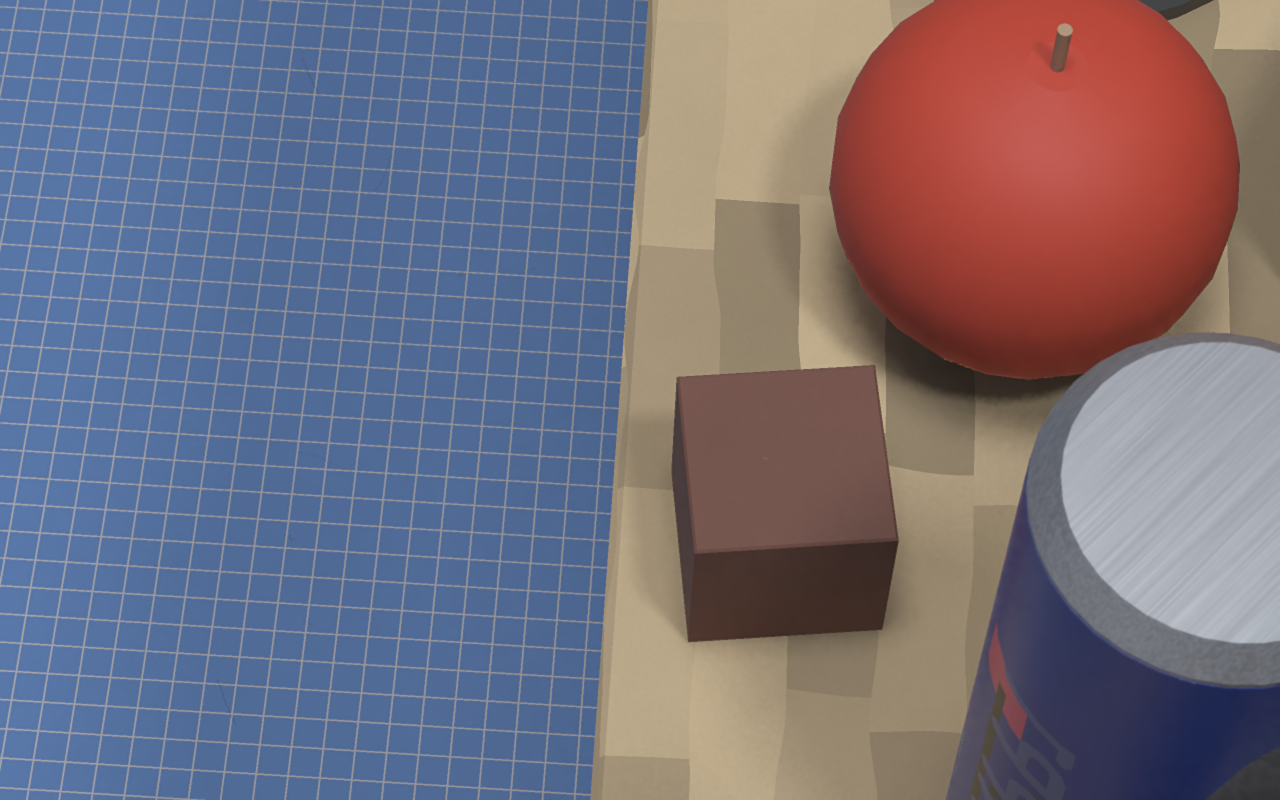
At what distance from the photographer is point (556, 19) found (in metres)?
1.684

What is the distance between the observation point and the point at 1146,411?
443 mm

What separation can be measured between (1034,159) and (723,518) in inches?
3.08

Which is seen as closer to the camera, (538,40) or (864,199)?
(864,199)

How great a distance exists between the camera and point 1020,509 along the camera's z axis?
0.446m

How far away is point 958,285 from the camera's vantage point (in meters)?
0.559

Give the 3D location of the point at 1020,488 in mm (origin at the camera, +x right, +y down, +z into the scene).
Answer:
(67, 16, 590)

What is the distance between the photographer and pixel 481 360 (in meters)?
1.582

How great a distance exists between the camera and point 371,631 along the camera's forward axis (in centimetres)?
150.9

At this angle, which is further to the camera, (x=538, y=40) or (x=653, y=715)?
(x=538, y=40)

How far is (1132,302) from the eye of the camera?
560 mm

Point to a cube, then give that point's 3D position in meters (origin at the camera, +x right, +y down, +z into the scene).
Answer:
(782,503), at (0.023, 0.017, 0.549)

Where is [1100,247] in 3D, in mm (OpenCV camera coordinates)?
(76, -25, 552)

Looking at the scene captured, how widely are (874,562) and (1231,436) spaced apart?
0.394 feet

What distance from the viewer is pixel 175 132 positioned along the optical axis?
1.645 m

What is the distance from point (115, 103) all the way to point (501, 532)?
0.309 metres

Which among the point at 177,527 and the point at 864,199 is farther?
the point at 177,527

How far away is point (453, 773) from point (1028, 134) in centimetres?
95.9
